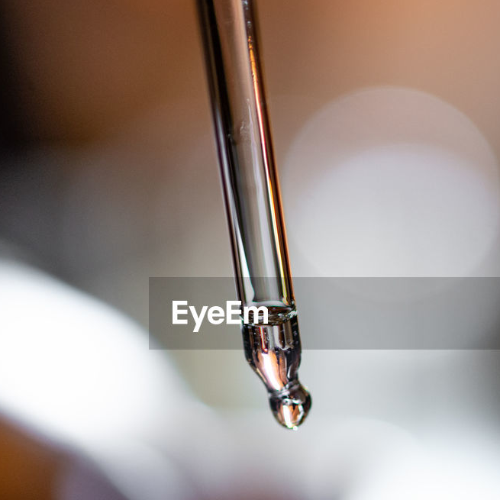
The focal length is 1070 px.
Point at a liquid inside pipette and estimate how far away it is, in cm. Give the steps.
Position in the image: (279, 364)
Edge pixels: (269, 308), (294, 429)
Size in the image = √((294 - 269)² + (429 - 308)²) = 124 px
Real size ≈ 1.5 cm
Depth = focal length × real size / size in the image = 1070 × 1.5 / 124 = 12.9 cm
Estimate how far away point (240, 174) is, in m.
0.130
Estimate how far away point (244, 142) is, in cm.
12.9
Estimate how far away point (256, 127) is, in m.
0.129
